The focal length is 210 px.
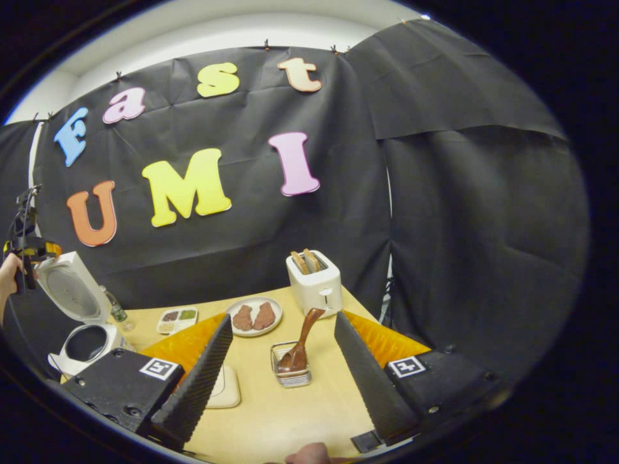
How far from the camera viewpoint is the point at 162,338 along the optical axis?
1.575ft

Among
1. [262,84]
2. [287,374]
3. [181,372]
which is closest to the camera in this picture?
[181,372]

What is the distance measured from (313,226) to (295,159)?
1.131ft

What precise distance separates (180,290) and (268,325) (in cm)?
49.2

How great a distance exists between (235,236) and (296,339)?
530mm

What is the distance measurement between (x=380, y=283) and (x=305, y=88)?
1.244m

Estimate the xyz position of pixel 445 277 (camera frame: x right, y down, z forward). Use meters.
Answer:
(0.600, 0.214, 0.736)

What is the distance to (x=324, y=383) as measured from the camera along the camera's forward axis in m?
0.350

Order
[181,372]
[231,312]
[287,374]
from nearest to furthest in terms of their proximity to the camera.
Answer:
[181,372] < [287,374] < [231,312]

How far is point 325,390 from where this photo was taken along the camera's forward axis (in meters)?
0.328

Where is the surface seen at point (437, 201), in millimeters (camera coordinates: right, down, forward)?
(525, -140, 713)

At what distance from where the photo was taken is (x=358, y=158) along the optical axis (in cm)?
91.8

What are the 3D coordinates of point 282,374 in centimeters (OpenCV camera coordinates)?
(-4.3, 34.6, 34.0)

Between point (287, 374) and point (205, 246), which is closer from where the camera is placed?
point (287, 374)

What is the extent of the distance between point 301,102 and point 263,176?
0.474 m

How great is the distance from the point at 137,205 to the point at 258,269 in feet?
2.100

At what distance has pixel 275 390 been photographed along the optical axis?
1.093ft

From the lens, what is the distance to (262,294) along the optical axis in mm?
763

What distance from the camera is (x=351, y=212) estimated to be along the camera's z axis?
3.135ft

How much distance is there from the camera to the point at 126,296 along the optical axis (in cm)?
64.2

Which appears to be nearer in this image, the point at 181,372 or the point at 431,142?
the point at 181,372

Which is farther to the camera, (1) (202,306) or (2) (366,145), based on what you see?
(2) (366,145)

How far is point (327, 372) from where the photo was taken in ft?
1.260
